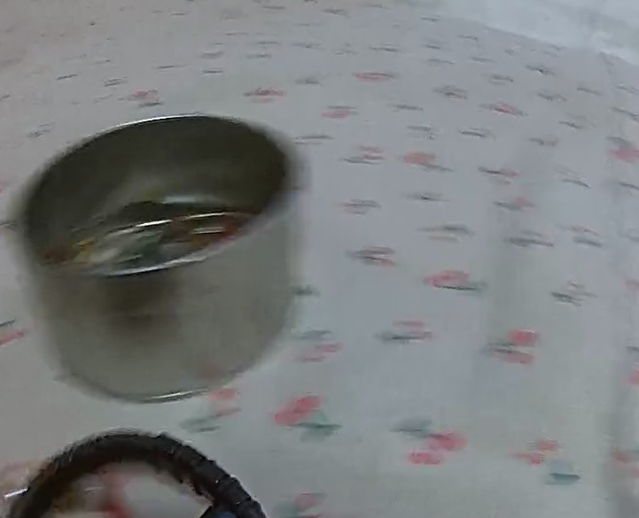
Query: Along the viewing direction, how far away is point (409, 333)? Answer in m. Roughly is fine. Just the number.
Result: 0.17
Query: What's the camera depth reading for point (510, 180)? Answer in m. Roughly is fine. Just the number.
Result: 0.24
Query: does point (461, 172) exceed 0.5 metres in distance from the camera
Result: No.
Query: distance from point (409, 333) to point (255, 16)? Answer in m. Roughly is fine. Just the number.
Result: 0.35
Query: How much distance separates the camera from point (461, 282)? Answer in m. Roughly is fine. Just the number.
Result: 0.19
Query: From the viewpoint of this shot, is point (259, 345) under 0.11 metres away?
Result: No.
Query: Which one's nearer, point (255, 16) or point (543, 84)?
Result: point (543, 84)
Query: Between point (510, 180) and point (543, 84), how far is it? Answer in m. Roughly is fine. Just the number.
Result: 0.11
